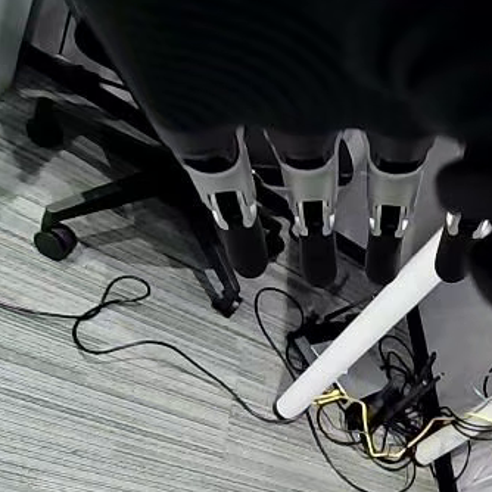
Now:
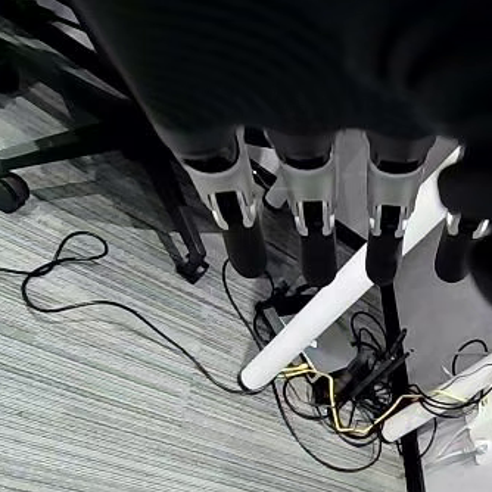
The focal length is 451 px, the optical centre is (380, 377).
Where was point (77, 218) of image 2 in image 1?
[120, 262]
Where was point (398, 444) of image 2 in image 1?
[432, 467]
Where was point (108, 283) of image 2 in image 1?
[150, 322]
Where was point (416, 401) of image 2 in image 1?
[448, 423]
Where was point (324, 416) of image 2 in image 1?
[358, 441]
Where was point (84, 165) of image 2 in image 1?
[125, 212]
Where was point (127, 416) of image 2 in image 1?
[172, 449]
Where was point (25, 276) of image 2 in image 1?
[75, 320]
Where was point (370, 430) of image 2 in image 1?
[403, 454]
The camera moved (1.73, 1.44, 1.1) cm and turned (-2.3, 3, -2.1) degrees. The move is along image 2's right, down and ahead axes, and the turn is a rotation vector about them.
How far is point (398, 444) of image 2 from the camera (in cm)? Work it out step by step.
In image 1: (432, 467)
Lens distortion: small
Corrected for the turn = (432, 467) rotated by (2.3, -3, 2.1) degrees = (405, 449)
Shift in x = 405 - 398 = 7 px, too small to triangulate
Estimated depth: about 105.6 cm
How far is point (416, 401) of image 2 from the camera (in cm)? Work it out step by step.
In image 1: (448, 423)
Lens distortion: small
Corrected for the turn = (448, 423) rotated by (2.3, -3, 2.1) degrees = (422, 407)
Shift in x = 422 - 416 = 6 px, too small to triangulate
Estimated depth: about 99.0 cm
